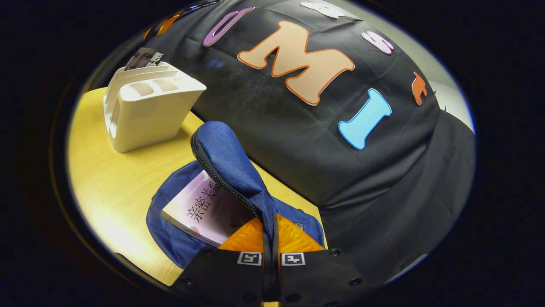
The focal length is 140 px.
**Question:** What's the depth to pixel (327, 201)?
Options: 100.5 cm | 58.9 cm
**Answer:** 58.9 cm

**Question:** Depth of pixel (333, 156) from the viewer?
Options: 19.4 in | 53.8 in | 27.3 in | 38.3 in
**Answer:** 19.4 in

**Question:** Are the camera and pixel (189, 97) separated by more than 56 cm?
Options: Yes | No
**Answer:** No

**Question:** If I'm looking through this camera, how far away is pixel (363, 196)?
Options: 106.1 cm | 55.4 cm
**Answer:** 55.4 cm

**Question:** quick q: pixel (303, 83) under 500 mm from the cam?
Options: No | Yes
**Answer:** Yes

